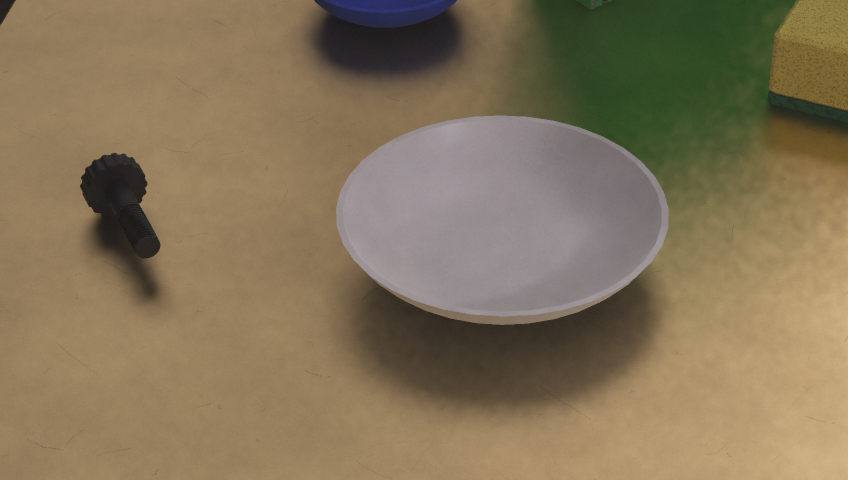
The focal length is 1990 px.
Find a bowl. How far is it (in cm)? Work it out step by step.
Position in the image: (502, 218)
Edges: (337, 220), (667, 220)
Apparent size = 667 − 337 = 330 px
Actual size ≈ 14.1 cm
Distance = focal length × actual size ÷ apparent size = 1990 × 14.1 ÷ 330 = 85.0 cm
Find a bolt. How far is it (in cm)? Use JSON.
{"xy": [121, 199], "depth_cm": 88.2}
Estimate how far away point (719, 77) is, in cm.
98.9
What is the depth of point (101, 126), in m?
0.962
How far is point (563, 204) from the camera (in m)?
0.897
